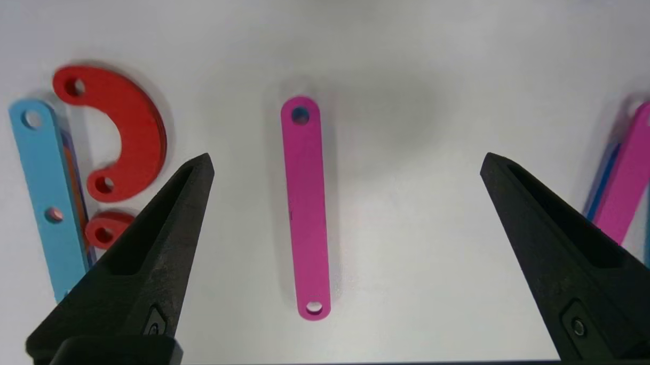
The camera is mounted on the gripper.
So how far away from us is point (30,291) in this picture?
It's 20.5 cm away.
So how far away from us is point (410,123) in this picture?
It's 18.4 cm away.
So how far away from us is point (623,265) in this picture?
It's 7.5 cm away.
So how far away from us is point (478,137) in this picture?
It's 18.7 cm away.
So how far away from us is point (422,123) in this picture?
It's 18.4 cm away.
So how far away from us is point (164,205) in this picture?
It's 9.4 cm away.
